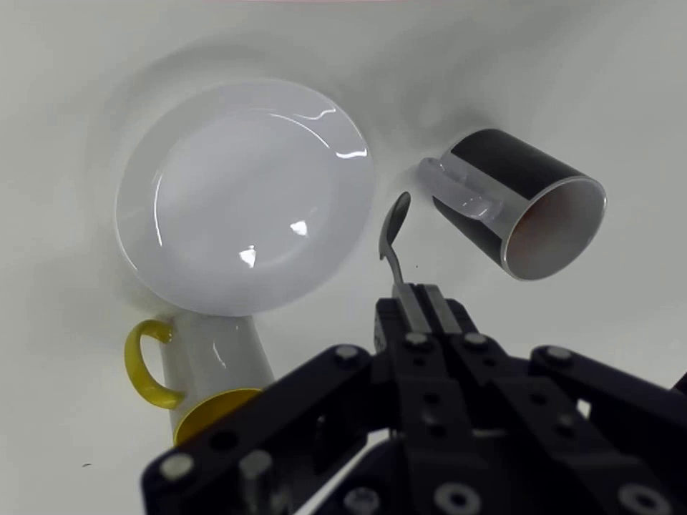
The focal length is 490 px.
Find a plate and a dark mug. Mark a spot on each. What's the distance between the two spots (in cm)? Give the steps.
Plate: at (241, 207), depth ≈ 36.4 cm
Dark mug: at (510, 196), depth ≈ 34.0 cm
Difference in the image plane ≈ 19.1 cm
Depth difference = 36.4 - 34.0 = 2.4 cm
Distance = √(difference in the image plane² + depth difference²) = √(19.1² + 2.4²) = 19.3 cm
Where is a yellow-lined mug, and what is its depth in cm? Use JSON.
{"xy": [216, 357], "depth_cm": 36.1}
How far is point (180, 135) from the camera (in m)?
0.319
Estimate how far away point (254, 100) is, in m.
0.322
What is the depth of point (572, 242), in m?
0.385
